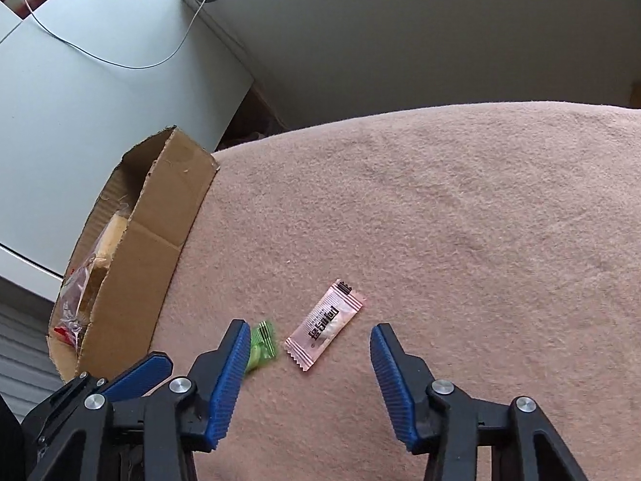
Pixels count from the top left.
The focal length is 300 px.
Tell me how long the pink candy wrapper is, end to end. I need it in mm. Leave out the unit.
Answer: 49
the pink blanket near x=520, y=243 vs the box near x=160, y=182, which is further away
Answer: box
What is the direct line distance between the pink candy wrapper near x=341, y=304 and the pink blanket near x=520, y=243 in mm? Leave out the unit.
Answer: 100
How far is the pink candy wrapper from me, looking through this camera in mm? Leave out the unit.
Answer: 156
